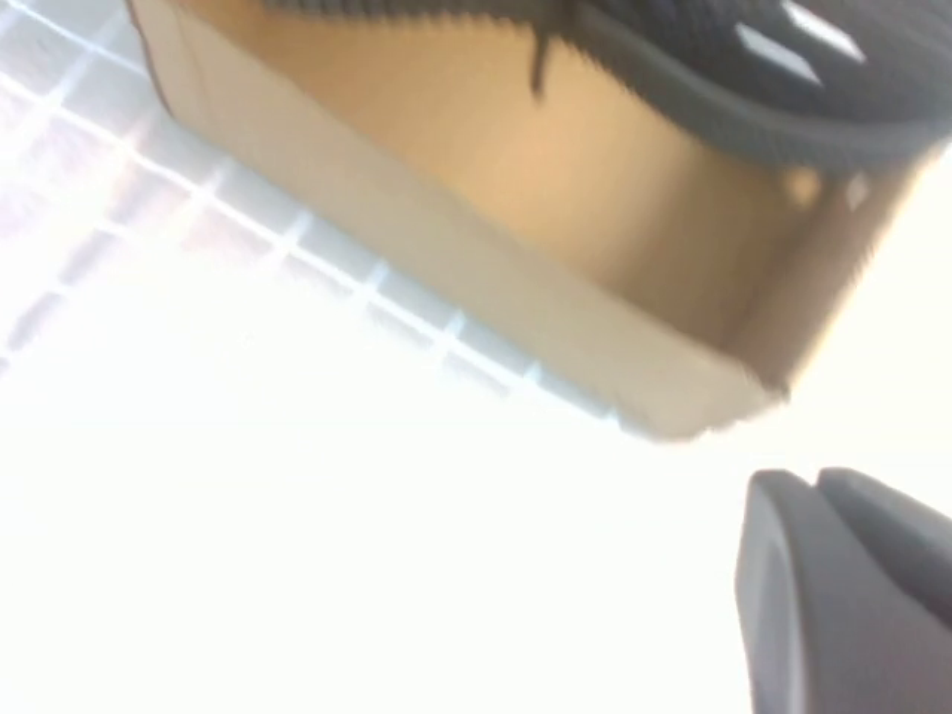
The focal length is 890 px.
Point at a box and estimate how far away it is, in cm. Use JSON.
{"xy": [673, 274], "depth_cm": 47.7}
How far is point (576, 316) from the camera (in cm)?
38.0
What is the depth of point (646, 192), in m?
0.49
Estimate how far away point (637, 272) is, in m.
0.47
